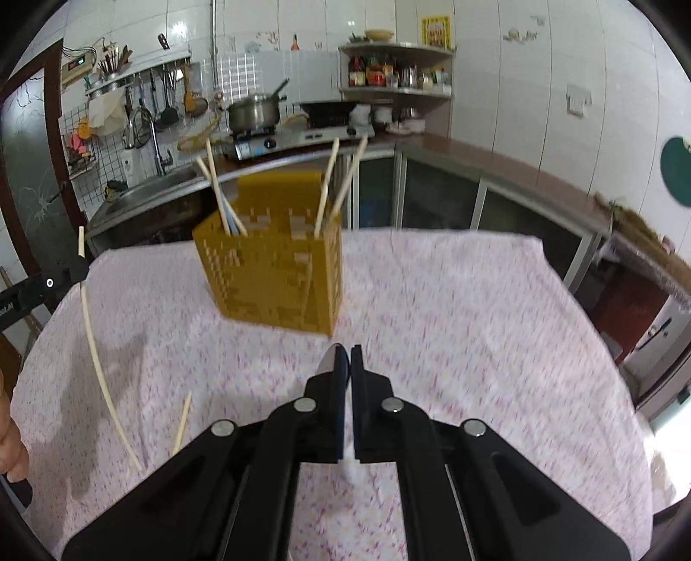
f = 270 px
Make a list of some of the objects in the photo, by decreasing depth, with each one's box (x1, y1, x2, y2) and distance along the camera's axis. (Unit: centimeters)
- sauce bottle: [349, 56, 365, 87]; 132.9 cm
- black frying pan: [300, 101, 357, 128]; 114.9 cm
- silver cooking pot: [227, 79, 289, 133]; 93.1 cm
- gas stove: [224, 125, 374, 160]; 90.6 cm
- black ladle: [157, 66, 180, 129]; 86.8 cm
- metal sink: [103, 167, 197, 218]; 83.7 cm
- yellow woven basket: [193, 171, 342, 335]; 26.3 cm

